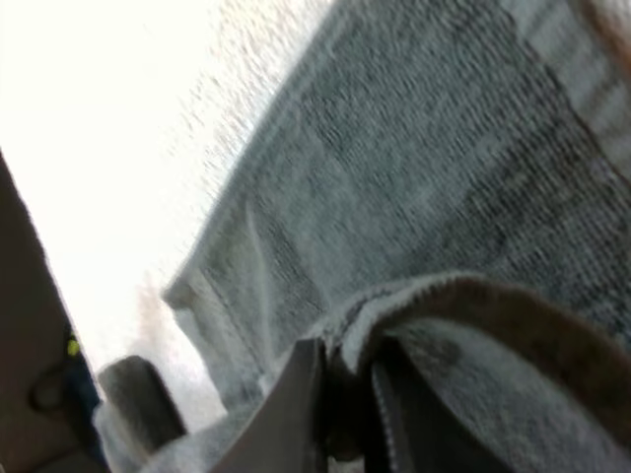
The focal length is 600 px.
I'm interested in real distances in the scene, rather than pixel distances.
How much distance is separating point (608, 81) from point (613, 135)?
0.011 m

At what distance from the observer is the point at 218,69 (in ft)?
0.845

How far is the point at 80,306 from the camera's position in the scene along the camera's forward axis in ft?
2.147

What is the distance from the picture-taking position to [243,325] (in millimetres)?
314

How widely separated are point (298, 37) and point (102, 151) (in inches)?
10.50

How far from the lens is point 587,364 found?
0.147 m

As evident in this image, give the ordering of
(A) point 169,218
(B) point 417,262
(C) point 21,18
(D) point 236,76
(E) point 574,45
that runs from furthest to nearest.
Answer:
(C) point 21,18, (A) point 169,218, (D) point 236,76, (B) point 417,262, (E) point 574,45

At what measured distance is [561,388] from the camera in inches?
6.05

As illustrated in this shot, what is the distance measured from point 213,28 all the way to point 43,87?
1.000 feet

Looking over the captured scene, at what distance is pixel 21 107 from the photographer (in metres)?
0.581

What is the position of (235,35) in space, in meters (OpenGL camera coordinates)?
(-0.035, 0.083, -0.240)

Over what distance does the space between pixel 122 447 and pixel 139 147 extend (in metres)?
0.247

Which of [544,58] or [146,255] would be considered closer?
[544,58]

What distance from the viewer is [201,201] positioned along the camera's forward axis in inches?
12.28

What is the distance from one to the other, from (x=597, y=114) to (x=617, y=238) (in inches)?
1.08

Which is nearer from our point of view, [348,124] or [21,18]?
[348,124]

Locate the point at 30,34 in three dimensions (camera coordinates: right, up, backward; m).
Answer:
(-0.230, 0.166, -0.475)

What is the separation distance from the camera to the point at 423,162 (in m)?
0.172

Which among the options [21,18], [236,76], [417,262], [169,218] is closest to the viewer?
[417,262]

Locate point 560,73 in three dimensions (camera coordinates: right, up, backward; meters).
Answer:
(0.052, 0.038, -0.134)

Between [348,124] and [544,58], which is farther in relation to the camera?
[348,124]

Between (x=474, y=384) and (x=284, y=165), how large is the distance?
11.0 centimetres

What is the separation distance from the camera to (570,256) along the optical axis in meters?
0.143
